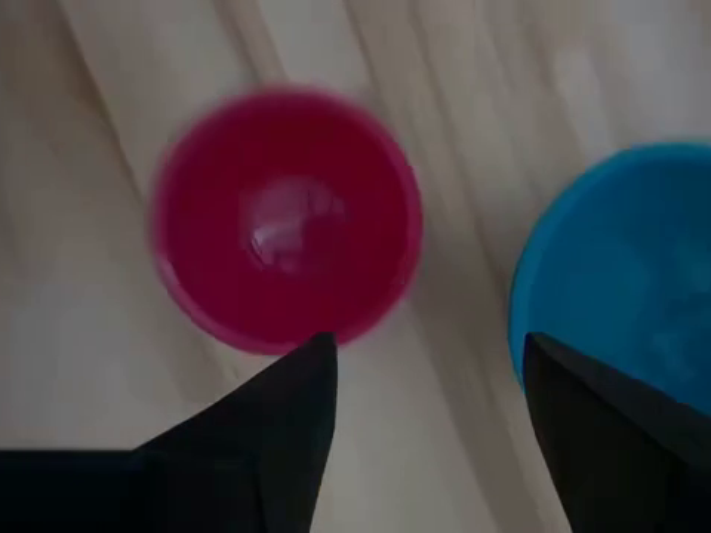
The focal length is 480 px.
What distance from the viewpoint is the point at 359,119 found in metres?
0.21

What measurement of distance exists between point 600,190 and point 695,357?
10.3 cm

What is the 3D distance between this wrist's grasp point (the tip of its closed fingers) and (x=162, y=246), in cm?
14.6

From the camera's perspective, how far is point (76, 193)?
259 mm

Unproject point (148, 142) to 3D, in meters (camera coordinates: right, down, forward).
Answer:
(-0.108, -0.065, 0.258)

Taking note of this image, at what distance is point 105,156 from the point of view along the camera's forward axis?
259 mm

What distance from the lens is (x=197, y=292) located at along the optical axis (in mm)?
215

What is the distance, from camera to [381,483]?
0.888ft

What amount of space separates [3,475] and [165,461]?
0.43 inches

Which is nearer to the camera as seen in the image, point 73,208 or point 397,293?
point 397,293

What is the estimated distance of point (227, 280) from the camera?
0.23m

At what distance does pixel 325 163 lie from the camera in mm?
244

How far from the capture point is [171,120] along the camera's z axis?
25.8cm

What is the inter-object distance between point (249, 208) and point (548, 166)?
16.4 cm

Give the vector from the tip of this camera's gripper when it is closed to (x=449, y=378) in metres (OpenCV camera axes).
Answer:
(0.036, 0.044, 0.159)

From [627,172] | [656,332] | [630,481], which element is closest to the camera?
[630,481]

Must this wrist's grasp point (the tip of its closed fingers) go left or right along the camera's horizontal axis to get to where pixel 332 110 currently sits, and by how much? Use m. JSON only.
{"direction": "left", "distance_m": 0.027}

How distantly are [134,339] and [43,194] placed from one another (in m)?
0.09

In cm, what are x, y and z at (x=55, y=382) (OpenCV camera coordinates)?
(-16.0, 6.2, 26.5)

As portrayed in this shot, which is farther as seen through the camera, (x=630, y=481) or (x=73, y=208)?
(x=73, y=208)

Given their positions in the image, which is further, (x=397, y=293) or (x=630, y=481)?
(x=397, y=293)

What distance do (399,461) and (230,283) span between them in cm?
13.8

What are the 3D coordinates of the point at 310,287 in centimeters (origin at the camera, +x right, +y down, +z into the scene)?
(-2.2, 1.1, 24.1)

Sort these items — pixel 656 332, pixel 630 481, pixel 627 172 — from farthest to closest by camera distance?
pixel 656 332 > pixel 627 172 > pixel 630 481

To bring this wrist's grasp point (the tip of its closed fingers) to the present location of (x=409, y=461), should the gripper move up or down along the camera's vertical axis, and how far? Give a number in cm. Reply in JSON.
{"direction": "down", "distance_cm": 9.1}

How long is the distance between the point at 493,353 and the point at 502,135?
12.1 centimetres

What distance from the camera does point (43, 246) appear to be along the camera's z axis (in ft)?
0.85
